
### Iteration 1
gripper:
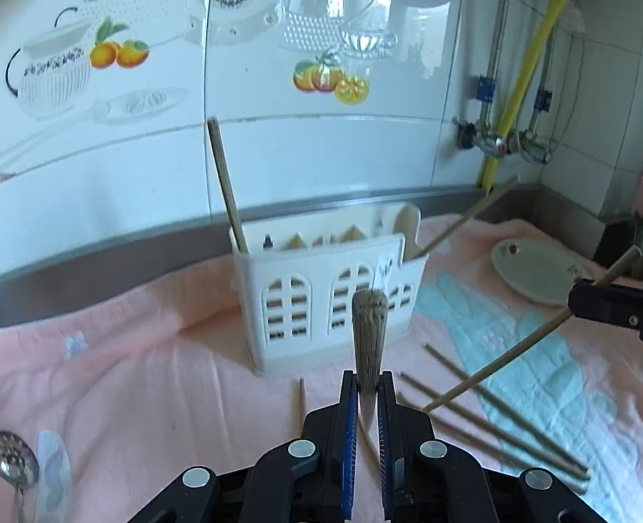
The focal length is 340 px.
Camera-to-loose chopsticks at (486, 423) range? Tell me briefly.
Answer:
Roughly 27.6 cm.

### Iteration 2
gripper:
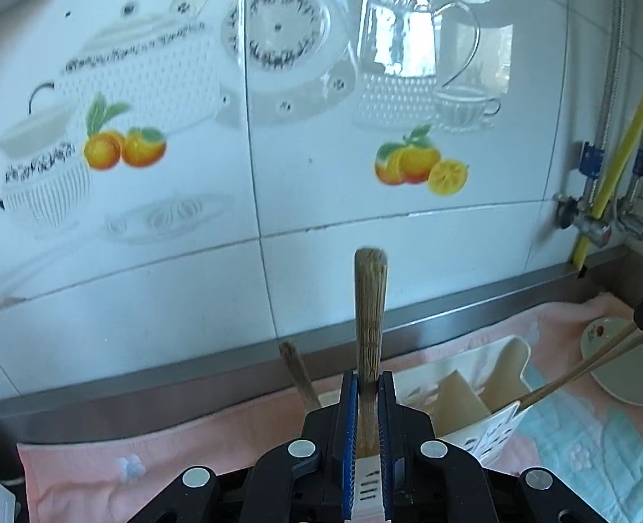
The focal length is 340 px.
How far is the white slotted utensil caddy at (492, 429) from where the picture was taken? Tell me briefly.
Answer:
Depth: 22.0 cm.
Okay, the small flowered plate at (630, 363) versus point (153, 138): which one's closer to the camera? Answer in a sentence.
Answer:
Point (153, 138) is nearer the lens.
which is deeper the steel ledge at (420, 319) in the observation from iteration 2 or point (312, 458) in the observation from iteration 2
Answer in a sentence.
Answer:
The steel ledge at (420, 319) in the observation from iteration 2 is the more distant one.
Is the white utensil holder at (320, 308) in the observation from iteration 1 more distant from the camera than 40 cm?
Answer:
no
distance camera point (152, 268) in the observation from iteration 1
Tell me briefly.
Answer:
36.1 cm, roughly.
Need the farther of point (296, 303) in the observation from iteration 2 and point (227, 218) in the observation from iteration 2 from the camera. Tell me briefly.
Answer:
Farther: point (296, 303) in the observation from iteration 2
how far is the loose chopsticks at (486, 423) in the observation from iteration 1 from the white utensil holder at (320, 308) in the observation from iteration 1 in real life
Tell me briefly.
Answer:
Roughly 19.9 cm.
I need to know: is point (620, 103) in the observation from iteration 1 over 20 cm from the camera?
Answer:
yes
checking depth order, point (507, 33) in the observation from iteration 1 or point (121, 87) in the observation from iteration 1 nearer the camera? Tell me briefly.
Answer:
Going with point (121, 87) in the observation from iteration 1.
